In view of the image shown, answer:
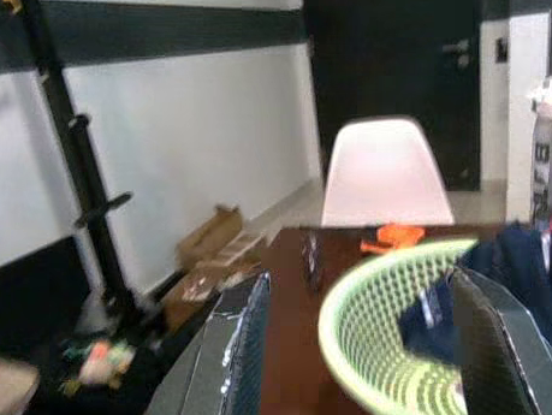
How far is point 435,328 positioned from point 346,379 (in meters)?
0.18

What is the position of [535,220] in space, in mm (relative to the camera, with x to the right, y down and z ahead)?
(349, 18, 627)

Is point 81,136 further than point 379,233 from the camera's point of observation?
Yes

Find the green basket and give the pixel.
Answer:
(415, 404)

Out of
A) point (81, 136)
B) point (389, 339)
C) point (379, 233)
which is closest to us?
point (389, 339)

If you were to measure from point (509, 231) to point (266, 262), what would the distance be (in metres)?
0.35

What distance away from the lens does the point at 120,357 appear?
4.402 feet

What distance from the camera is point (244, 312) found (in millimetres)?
91

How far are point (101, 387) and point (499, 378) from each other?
137.1 cm

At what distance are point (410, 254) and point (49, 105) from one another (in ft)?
4.12

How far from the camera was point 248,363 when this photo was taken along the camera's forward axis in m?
0.09

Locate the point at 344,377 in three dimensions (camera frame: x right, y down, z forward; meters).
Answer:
(0.043, 0.106, 0.302)

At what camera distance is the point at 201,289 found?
180.8 centimetres

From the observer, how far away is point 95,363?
1309 mm

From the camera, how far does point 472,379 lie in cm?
9.1

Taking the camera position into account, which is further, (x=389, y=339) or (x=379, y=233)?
(x=379, y=233)

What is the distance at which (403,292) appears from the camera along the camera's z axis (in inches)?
18.31

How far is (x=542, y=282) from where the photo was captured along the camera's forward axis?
1.382 ft
